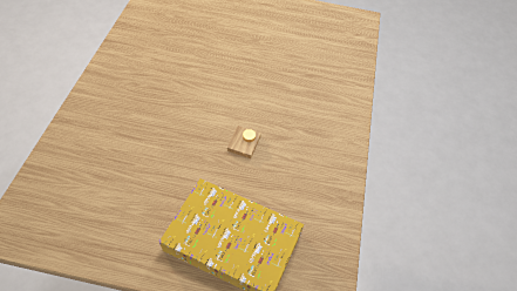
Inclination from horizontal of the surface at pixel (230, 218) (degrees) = 0 degrees
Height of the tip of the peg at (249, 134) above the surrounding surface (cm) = 1 centimetre
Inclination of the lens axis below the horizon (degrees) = 55 degrees
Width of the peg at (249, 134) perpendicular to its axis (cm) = 3 centimetres
